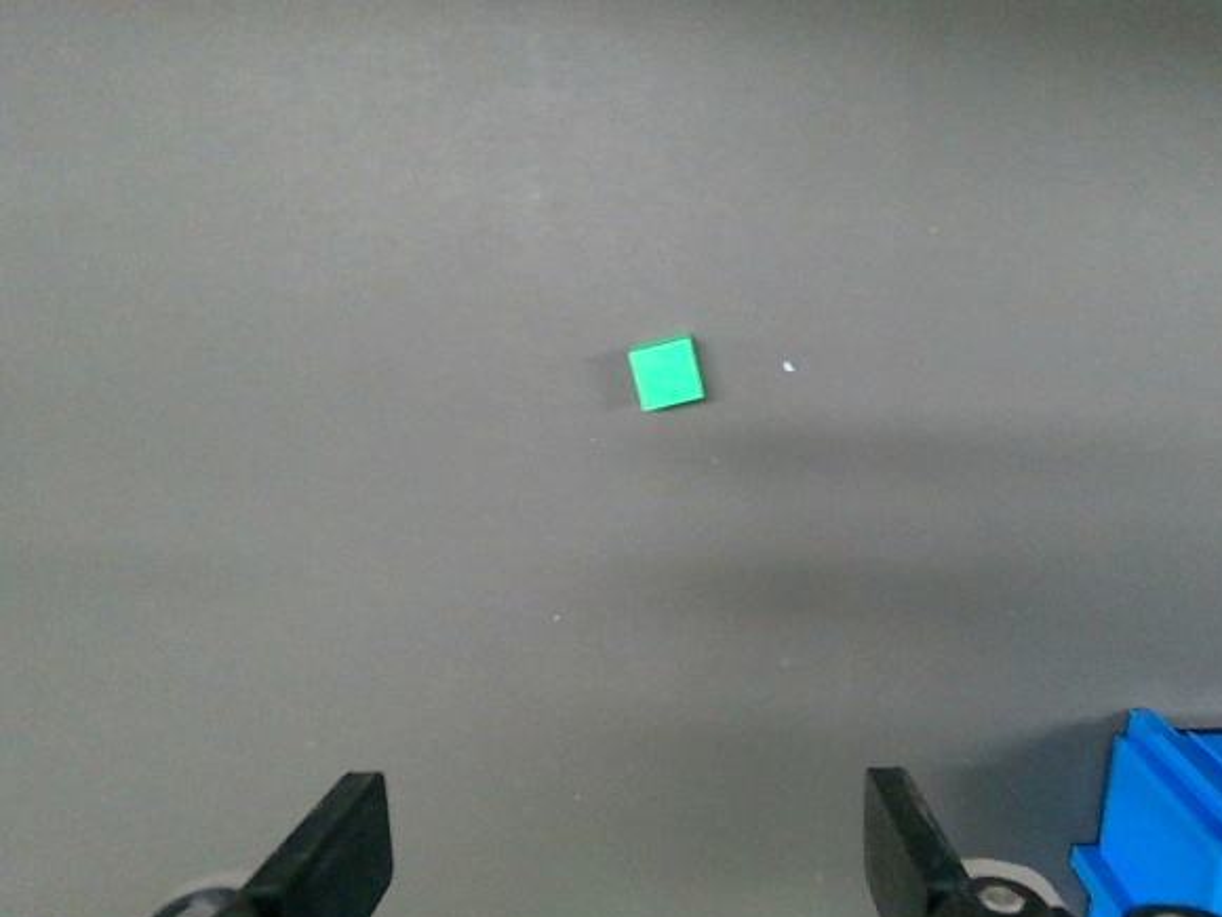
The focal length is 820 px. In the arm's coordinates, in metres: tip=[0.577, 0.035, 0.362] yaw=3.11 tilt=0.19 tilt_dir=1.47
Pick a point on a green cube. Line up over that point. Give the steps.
Green cube: pixel (666, 374)
Where the gripper would land: (672, 453)
Gap right in the image ≈ -0.003 m
Gap up in the image ≈ 0.052 m
Image right, in the arm's axes = (cos(yaw), sin(yaw)) = (cos(3.11), sin(3.11)) = (-1.000, 0.032)
Image up, in the arm's axes = (-sin(yaw), cos(yaw)) = (-0.032, -1.000)
Move = gap right × image right + gap up × image up = -0.003 × (-1.000, 0.032) + 0.052 × (-0.032, -1.000) = (0.001, -0.052) m
New position = tip + move = (0.577, 0.035) + (0.001, -0.052) = (0.578, -0.017) m
Length of the move = √(0.001² + (-0.052)²) = 0.052 m
Lined up before the move (within 0.02 m)? 0.052 ≥ 0.02, so no
